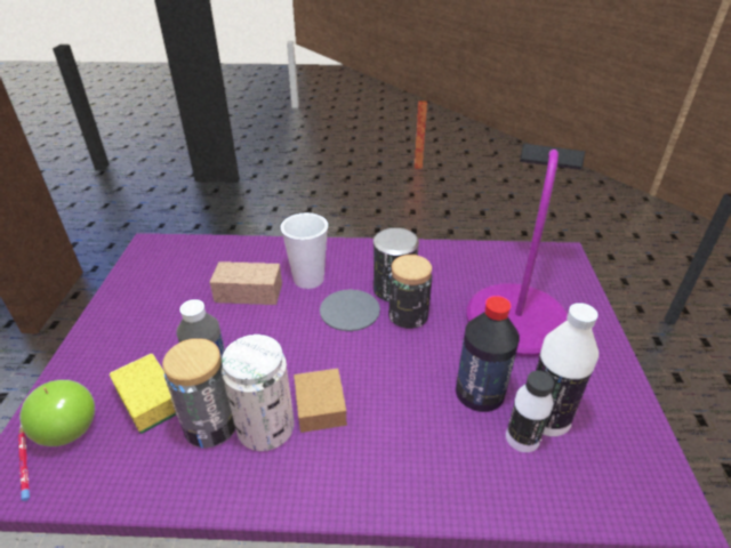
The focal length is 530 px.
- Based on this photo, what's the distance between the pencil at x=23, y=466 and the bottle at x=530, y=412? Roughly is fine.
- Approx. 625 mm.
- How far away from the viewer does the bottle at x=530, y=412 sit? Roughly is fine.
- Approx. 629 mm.
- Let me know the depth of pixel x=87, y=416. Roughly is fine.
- Approx. 670 mm.
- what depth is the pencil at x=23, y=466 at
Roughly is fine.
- Approx. 651 mm.
